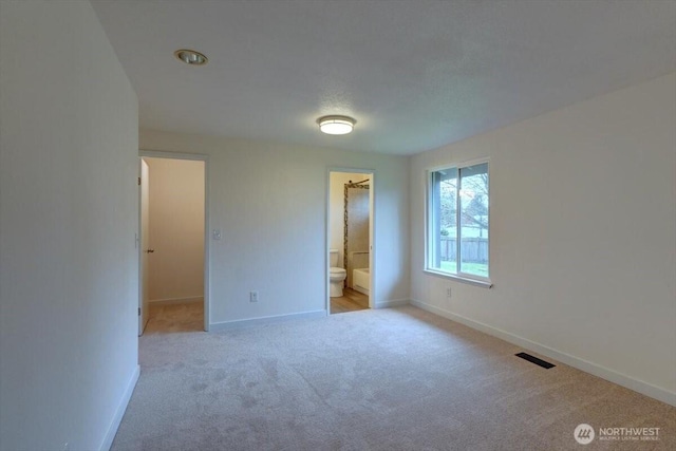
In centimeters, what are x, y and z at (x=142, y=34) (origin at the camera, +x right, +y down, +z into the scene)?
(-111, -108, 187)

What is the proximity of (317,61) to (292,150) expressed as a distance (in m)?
2.27

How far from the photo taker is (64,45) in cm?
132

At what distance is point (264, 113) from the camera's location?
317 cm

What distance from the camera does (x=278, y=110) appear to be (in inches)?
121

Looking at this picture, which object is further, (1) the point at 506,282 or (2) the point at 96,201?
(1) the point at 506,282

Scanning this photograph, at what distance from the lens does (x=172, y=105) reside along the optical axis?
2943mm

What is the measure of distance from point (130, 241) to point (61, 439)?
1570mm

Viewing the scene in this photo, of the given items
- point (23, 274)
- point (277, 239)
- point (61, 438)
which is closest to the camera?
point (23, 274)

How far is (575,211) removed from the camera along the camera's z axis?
9.68 feet

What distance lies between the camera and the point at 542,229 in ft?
10.6

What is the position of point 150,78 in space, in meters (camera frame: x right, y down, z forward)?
(-1.38, -1.08, 2.43)

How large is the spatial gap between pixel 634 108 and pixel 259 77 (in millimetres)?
2852

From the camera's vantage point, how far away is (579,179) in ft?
9.56

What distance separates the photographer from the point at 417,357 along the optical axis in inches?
125

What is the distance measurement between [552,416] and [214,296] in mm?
3420

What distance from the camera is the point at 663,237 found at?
2.39 meters

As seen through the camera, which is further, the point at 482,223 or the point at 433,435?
the point at 482,223

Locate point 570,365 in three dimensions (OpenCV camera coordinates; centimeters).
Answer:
(209, 126, 297)

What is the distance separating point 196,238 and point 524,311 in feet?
15.4

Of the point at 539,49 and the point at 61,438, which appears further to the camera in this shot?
the point at 539,49

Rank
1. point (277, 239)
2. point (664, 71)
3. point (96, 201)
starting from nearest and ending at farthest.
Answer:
point (96, 201) < point (664, 71) < point (277, 239)

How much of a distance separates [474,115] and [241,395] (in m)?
3.21
